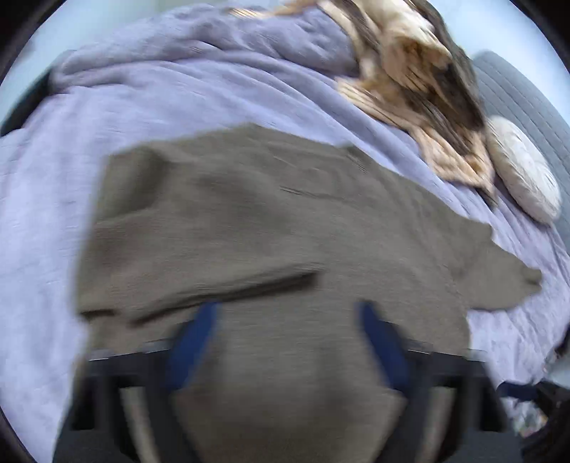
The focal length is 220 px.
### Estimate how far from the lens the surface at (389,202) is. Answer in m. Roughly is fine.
Around 0.24 m

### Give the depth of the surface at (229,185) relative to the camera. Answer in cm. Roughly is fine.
Around 19 cm

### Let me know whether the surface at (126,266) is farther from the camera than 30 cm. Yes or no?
No

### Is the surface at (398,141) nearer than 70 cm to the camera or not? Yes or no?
Yes

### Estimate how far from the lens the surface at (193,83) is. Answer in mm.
Around 250 mm

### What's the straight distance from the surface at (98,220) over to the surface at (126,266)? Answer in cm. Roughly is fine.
Around 7 cm

